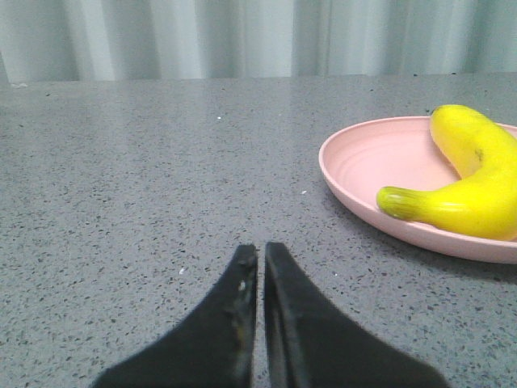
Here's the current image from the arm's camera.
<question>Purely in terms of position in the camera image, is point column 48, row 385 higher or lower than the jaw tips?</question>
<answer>lower</answer>
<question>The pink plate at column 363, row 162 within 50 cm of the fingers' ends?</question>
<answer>yes</answer>
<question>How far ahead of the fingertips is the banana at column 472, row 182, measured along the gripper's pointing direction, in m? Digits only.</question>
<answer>0.111</answer>
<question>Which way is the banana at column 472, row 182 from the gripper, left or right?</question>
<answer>right</answer>
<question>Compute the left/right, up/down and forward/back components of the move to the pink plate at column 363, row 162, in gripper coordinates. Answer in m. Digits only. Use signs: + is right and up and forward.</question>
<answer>[0.090, -0.032, 0.218]</answer>
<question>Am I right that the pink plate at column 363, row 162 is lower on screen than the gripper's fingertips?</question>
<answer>no</answer>
